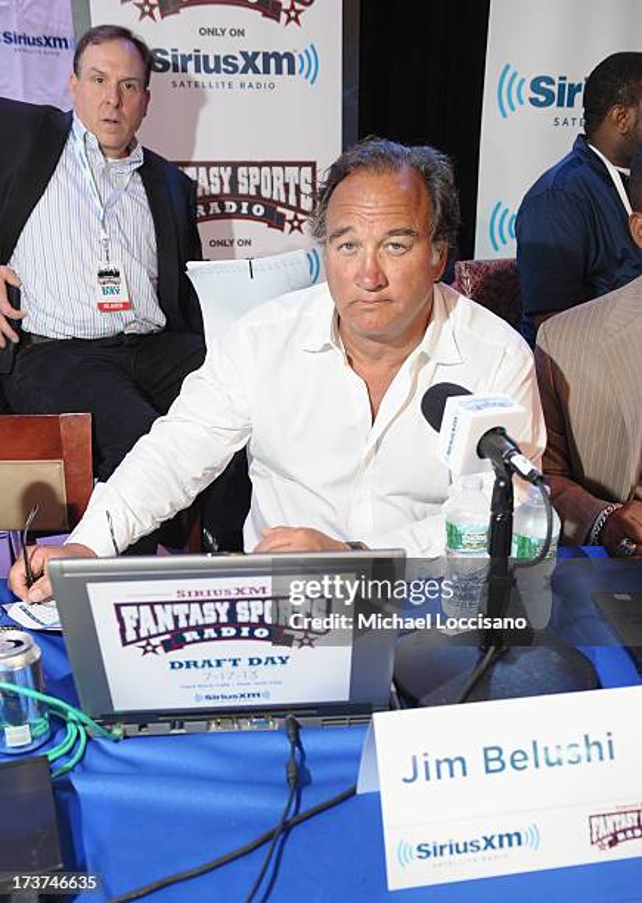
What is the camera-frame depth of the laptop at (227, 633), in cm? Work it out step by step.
Opposite edges: (63, 639), (397, 633)
True size across the view ≈ 36.5 cm
Apparent size = √((397 - 63)² + (639 - 633)²) = 334 px
Focal length ≈ 870 px
Distance = focal length · true size / apparent size = 870 · 36.5 / 334 = 95.1 cm
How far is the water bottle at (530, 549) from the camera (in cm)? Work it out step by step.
Opposite edges: (538, 487), (529, 625)
True size across the view ≈ 21.3 cm
Apparent size = √((538 - 529)² + (625 - 487)²) = 138 px
Distance = focal length · true size / apparent size = 870 · 21.3 / 138 = 134.3 cm
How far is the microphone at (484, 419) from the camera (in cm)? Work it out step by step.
Opposite edges: (421, 413), (526, 413)
True size across the view ≈ 11.3 cm
Apparent size = 526 - 421 = 105 px
Distance = focal length · true size / apparent size = 870 · 11.3 / 105 = 93.6 cm
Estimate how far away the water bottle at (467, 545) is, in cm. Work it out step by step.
Opposite edges: (470, 474), (461, 619)
True size across the view ≈ 21.9 cm
Apparent size = √((470 - 461)² + (619 - 474)²) = 145 px
Distance = focal length · true size / apparent size = 870 · 21.9 / 145 = 131.4 cm
